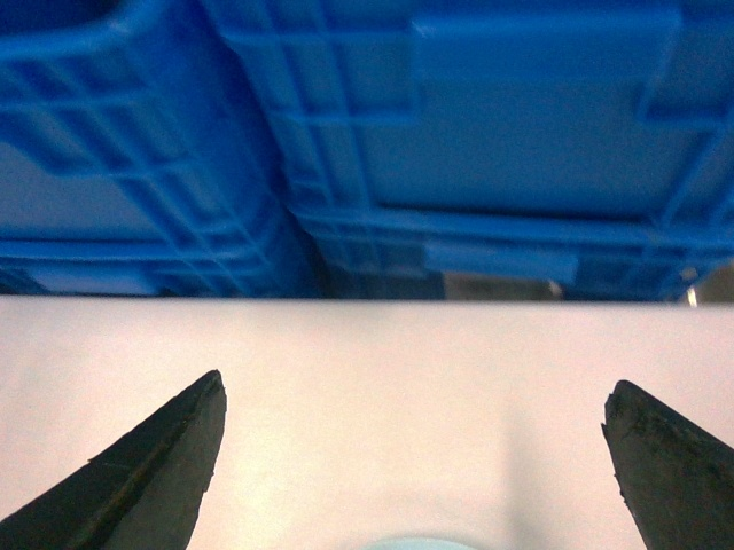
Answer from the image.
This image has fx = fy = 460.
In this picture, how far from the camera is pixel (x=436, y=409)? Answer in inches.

It's about 11.8 inches away.

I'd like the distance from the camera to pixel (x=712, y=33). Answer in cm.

Somewhere near 18.3 centimetres.

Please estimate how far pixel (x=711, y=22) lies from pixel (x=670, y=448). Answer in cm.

~18.6 centimetres

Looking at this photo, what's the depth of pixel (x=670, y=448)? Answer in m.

It's 0.079 metres away.

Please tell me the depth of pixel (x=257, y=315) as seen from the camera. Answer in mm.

The depth is 357 millimetres.

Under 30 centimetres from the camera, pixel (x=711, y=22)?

yes

